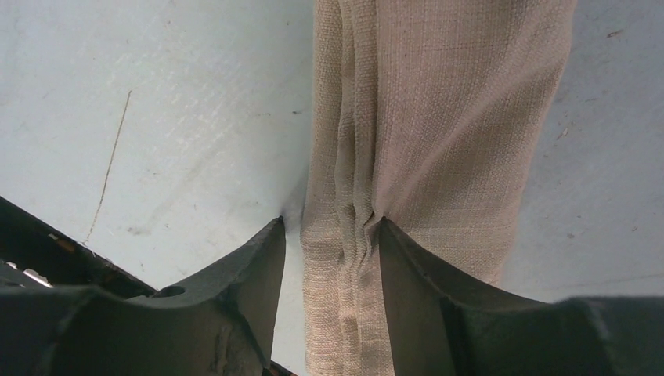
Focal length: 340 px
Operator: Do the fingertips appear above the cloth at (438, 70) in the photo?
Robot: nope
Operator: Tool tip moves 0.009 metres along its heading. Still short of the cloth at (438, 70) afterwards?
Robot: yep
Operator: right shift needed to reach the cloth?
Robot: yep
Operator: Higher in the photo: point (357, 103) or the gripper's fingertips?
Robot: point (357, 103)
